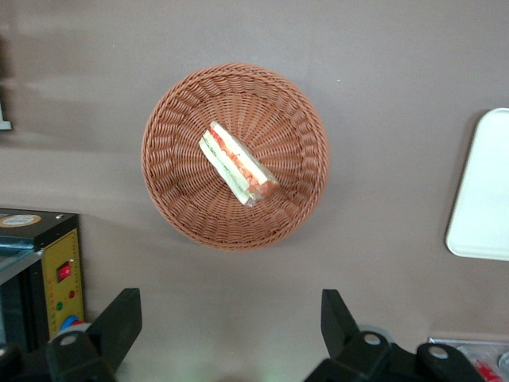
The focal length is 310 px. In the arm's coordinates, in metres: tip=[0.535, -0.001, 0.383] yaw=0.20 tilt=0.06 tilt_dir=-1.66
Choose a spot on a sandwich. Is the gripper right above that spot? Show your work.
Sandwich: pixel (237, 163)
Going straight down, the gripper lands at: (250, 190)
Error right in the image ≈ -0.018 m
Error up in the image ≈ 0.032 m
Image right, in the arm's axes = (cos(yaw), sin(yaw)) = (cos(0.20), sin(0.20)) = (0.980, 0.199)
Image up, in the arm's axes = (-sin(yaw), cos(yaw)) = (-0.199, 0.980)
Move = error right × image right + error up × image up = -0.018 × (0.980, 0.199) + 0.032 × (-0.199, 0.980) = (-0.024, 0.028) m
New position = tip + move = (0.535, -0.001) + (-0.024, 0.028) = (0.511, 0.027) m
Distance to move = √((-0.024)² + 0.028²) = 0.037 m
Lined up (within 0.02 m)? 0.037 ≥ 0.02, so no
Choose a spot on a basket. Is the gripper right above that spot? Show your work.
Basket: pixel (171, 200)
Going straight down, the gripper lands at: (250, 190)
Error right in the image ≈ -0.136 m
Error up in the image ≈ -0.037 m
Image right, in the arm's axes = (cos(yaw), sin(yaw)) = (cos(0.20), sin(0.20)) = (0.980, 0.199)
Image up, in the arm's axes = (-sin(yaw), cos(yaw)) = (-0.199, 0.980)
Move = error right × image right + error up × image up = -0.136 × (0.980, 0.199) + (-0.037) × (-0.199, 0.980) = (-0.126, -0.063) m
New position = tip + move = (0.535, -0.001) + (-0.126, -0.063) = (0.409, -0.064) m
Distance to move = √((-0.126)² + (-0.063)²) = 0.141 m
Lined up (within 0.02 m)? 0.141 ≥ 0.02, so no
